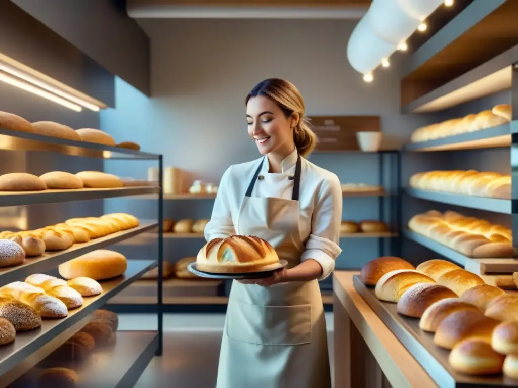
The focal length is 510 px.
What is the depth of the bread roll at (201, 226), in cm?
457.0
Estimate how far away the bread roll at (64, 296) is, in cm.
207.0
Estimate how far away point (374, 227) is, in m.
4.50
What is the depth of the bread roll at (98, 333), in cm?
288.3
